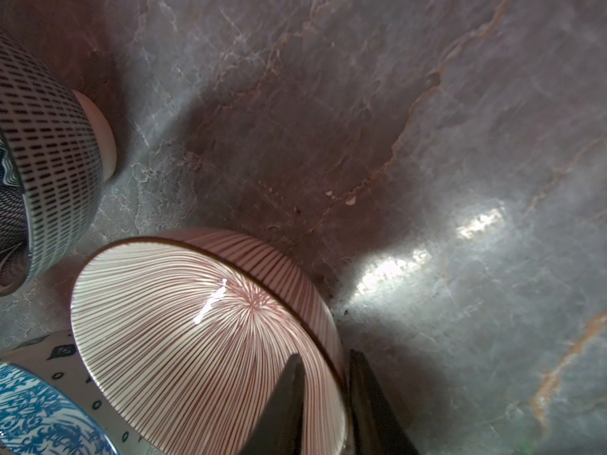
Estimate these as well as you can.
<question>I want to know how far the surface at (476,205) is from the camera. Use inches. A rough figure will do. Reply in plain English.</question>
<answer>From the lens, the surface at (476,205) is about 4 in away.</answer>
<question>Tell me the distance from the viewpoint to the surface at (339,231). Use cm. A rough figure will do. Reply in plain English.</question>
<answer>From where the picture was taken, the surface at (339,231) is about 13 cm away.</answer>
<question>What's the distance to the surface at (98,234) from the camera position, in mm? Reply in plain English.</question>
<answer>The z-distance from the camera to the surface at (98,234) is 179 mm.</answer>
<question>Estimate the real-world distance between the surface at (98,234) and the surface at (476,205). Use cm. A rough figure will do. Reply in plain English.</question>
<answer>The 3D distance between the surface at (98,234) and the surface at (476,205) comes to 22 cm.</answer>
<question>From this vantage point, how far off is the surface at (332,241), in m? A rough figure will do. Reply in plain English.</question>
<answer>In camera coordinates, the surface at (332,241) has a depth of 0.13 m.</answer>
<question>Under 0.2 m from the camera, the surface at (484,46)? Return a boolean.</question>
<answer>True</answer>
